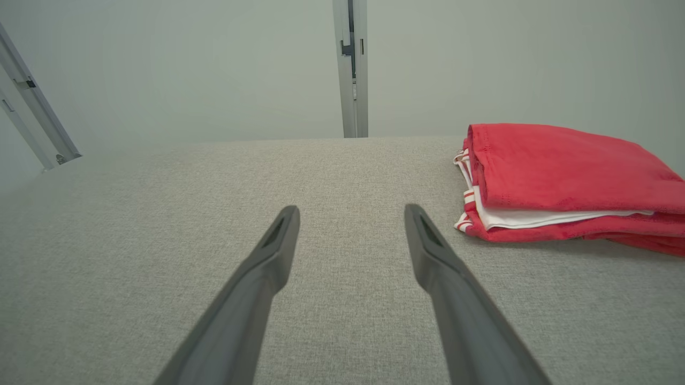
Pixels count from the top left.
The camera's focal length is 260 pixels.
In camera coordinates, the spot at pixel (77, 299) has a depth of twenty-three centimetres.
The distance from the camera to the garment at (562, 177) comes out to twenty-three centimetres.
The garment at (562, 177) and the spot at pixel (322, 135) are sixty-five centimetres apart.
